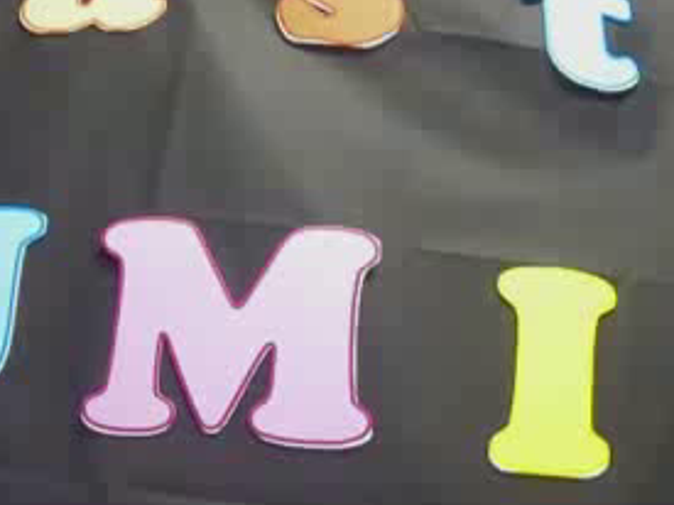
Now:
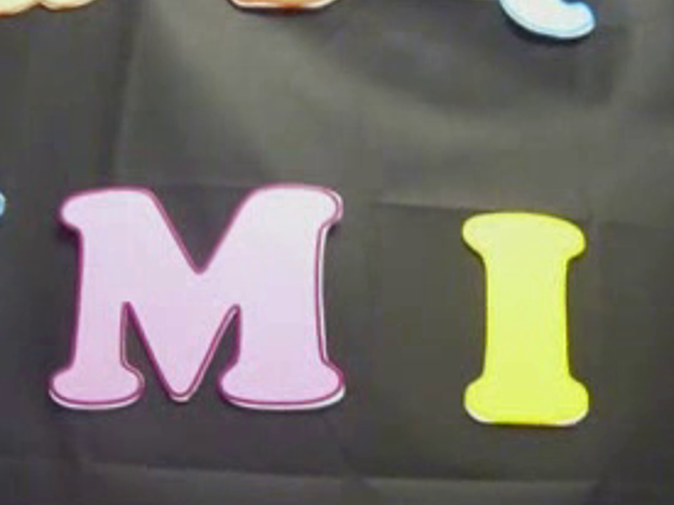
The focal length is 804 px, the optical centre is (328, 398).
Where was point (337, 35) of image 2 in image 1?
[385, 76]
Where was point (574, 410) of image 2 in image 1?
[595, 464]
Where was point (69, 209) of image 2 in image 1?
[112, 235]
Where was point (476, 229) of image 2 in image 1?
[511, 281]
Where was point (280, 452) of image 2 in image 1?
[303, 488]
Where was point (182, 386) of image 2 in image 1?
[213, 418]
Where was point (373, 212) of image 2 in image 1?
[411, 257]
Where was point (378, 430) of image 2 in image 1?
[401, 472]
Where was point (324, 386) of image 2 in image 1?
[353, 427]
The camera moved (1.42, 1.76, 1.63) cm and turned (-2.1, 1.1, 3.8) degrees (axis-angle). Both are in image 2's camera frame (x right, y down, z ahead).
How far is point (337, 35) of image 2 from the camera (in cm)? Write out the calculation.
Same point in image 1: (385, 76)
Lens distortion: too large to triangulate
Depth by eye ~ 107.4 cm
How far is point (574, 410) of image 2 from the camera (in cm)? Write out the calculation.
Same point in image 1: (595, 464)
Lens distortion: too large to triangulate
Depth by eye ~ 95.8 cm
